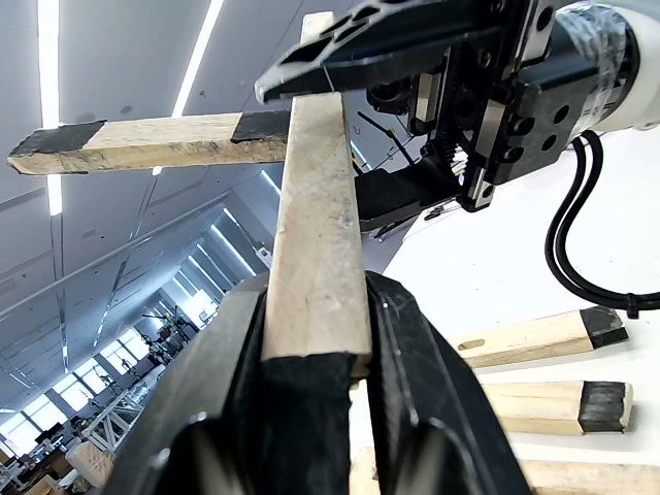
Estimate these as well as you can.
From where this photo was taken, how far away is pixel x=600, y=423? (Unit: inches)
Answer: 8.3 in.
Looking at this photo, what's the depth of pixel x=545, y=405? (Unit: inches)
Answer: 9.3 in.
At what distance from the camera does pixel x=344, y=220 appear? (Unit: inches)
Answer: 3.4 in.
Depth of pixel x=451, y=221 from the viewer? (Unit: inches)
Answer: 32.6 in.
